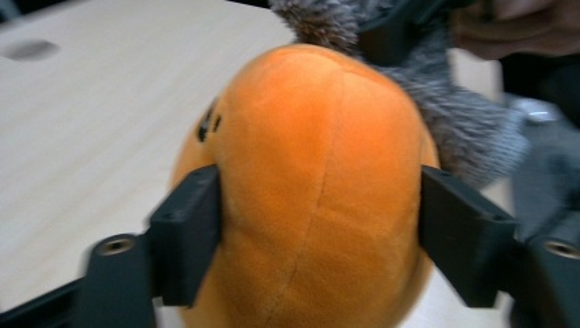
Give me the range from the camera to the orange plush toy at (308,185). Measure in mm.
Answer: 78
Give me the range from the camera to the spot at (52,101). Measure in mm.
Answer: 284
Give me the range from the camera to the spot at (300,86). Measure in mm.
Answer: 82
Give me the range from the camera to the spot at (261,89). Measure in mm.
Answer: 85
Give me the range from the camera to the spot at (572,186). Measure in mm.
Answer: 1106
